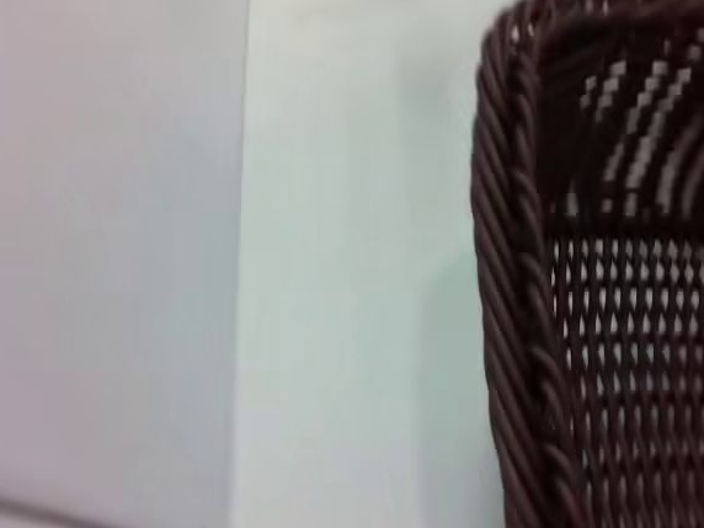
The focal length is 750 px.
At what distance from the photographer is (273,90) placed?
1.491ft

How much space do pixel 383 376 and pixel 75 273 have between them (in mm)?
166

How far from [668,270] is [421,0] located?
226 millimetres

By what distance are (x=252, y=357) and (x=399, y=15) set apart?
236mm

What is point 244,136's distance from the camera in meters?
0.445

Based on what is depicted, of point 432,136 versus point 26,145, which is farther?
point 432,136

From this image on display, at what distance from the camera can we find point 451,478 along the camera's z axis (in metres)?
0.383

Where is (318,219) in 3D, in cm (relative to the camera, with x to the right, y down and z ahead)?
(-1.9, -2.5, 42.6)

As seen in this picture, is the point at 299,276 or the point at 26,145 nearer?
the point at 26,145

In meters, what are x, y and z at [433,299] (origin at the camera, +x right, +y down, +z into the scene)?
(0.045, 0.020, 0.415)

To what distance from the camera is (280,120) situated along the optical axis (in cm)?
44.8

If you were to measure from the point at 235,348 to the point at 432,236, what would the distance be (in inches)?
5.01

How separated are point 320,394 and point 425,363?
59 mm

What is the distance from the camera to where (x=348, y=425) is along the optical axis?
0.388 metres

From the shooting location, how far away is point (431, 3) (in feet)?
1.588

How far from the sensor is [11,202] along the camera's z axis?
285mm

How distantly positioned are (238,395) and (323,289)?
0.239 feet

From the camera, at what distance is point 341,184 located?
0.435 metres

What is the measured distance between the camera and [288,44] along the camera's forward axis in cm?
46.5

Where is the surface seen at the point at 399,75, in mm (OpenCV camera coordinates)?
(29, -116, 462)
